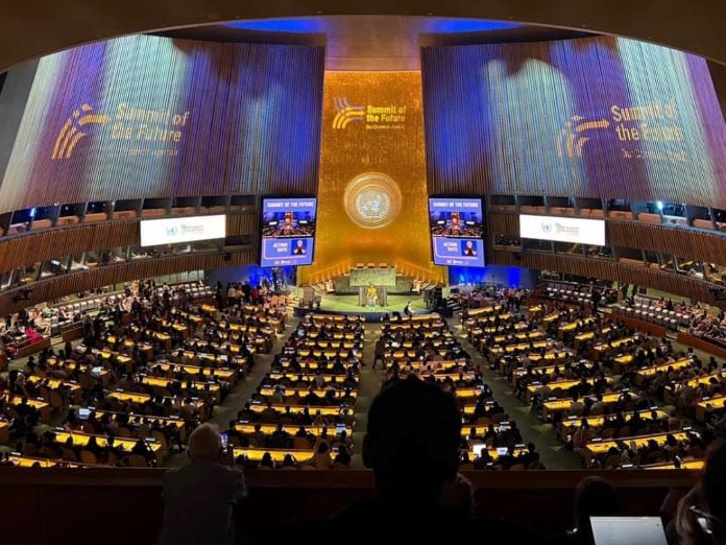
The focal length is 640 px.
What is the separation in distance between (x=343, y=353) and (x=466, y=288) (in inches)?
462

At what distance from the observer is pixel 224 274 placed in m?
29.9

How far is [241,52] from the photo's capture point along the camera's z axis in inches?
888

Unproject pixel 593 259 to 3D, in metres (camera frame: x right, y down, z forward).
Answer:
(8.27, -0.47, 22.91)

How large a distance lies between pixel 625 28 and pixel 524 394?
37.0ft

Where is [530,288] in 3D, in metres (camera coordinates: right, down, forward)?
(7.88, 0.76, 30.06)

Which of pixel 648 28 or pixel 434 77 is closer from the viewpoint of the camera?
pixel 648 28

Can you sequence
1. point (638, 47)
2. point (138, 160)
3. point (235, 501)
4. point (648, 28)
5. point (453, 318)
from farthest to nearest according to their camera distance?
point (453, 318), point (138, 160), point (638, 47), point (648, 28), point (235, 501)

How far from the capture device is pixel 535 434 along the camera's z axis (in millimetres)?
14330

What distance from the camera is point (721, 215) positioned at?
16.8 metres

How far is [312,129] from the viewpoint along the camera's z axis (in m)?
25.0

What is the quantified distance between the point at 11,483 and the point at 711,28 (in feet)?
24.1

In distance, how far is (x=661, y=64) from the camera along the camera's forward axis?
51.9ft

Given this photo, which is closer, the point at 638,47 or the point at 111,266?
the point at 638,47

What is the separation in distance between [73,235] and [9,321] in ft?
19.1

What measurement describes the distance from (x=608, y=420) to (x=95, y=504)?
11786mm

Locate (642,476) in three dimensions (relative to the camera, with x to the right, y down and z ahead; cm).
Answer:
(141, 103, 324)

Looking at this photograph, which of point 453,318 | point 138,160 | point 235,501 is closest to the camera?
point 235,501

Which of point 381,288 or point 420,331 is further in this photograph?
point 381,288

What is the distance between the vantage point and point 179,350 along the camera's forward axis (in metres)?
19.2

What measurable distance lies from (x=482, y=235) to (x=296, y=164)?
7.87 metres

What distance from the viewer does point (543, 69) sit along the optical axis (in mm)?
21364

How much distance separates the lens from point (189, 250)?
2494 cm
